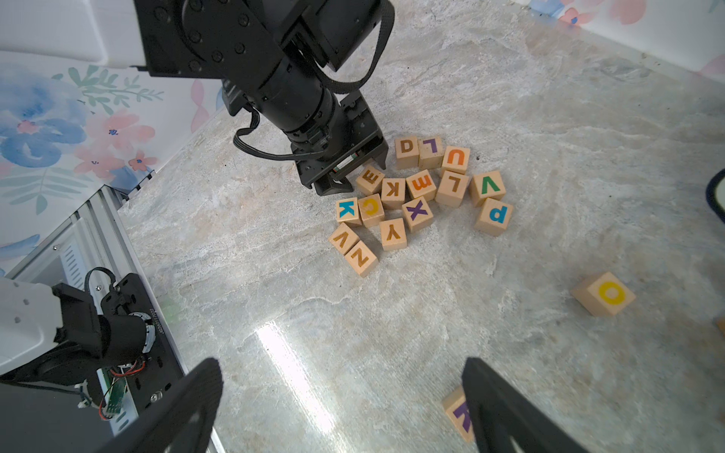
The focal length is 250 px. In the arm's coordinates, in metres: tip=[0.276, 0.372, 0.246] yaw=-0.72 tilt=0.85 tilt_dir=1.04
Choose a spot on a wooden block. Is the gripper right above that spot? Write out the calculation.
Wooden block: at (600, 293)
Where the gripper would land: (387, 344)
Offset right in the image: about 0.212 m
Offset up in the image: about 0.048 m
Image right, in the arm's axes = (cos(yaw), sin(yaw)) = (cos(-0.72), sin(-0.72)) = (0.752, -0.659)
Image up, in the arm's axes = (-sin(yaw), cos(yaw)) = (0.659, 0.752)
Move = offset right * image right + offset up * image up = 0.212 * (0.752, -0.659) + 0.048 * (0.659, 0.752) = (0.191, -0.104) m
New position = tip + move = (0.276, 0.372) + (0.191, -0.104) = (0.467, 0.268) m
Length of the move = sqrt(0.191^2 + (-0.104)^2) = 0.217 m
Lined up (within 0.02 m)? 0.217 >= 0.02, so no
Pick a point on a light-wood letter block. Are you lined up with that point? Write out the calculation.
Light-wood letter block: at (492, 222)
Where the gripper would land: (387, 344)
Offset right in the image: about 0.127 m
Offset up in the image: about 0.123 m
Image right, in the arm's axes = (cos(yaw), sin(yaw)) = (cos(-0.72), sin(-0.72)) = (0.752, -0.659)
Image up, in the arm's axes = (-sin(yaw), cos(yaw)) = (0.659, 0.752)
Move = offset right * image right + offset up * image up = 0.127 * (0.752, -0.659) + 0.123 * (0.659, 0.752) = (0.177, 0.009) m
New position = tip + move = (0.276, 0.372) + (0.177, 0.009) = (0.453, 0.381) m
Length of the move = sqrt(0.177^2 + 0.009^2) = 0.177 m
Lined up (within 0.02 m)? 0.177 >= 0.02, so no
